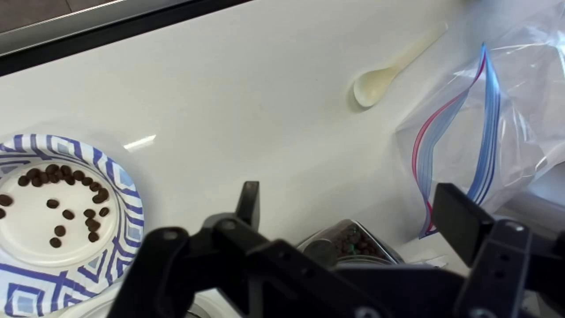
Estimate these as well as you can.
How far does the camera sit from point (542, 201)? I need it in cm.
Approx. 42.5cm.
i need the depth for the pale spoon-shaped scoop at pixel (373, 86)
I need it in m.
Approx. 0.360m.
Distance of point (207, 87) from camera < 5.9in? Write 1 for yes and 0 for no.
0
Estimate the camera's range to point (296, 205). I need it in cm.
Approx. 37.4cm.
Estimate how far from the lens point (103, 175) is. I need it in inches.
Approx. 11.1in.
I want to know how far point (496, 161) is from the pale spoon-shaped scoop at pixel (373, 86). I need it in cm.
Approx. 14.5cm.
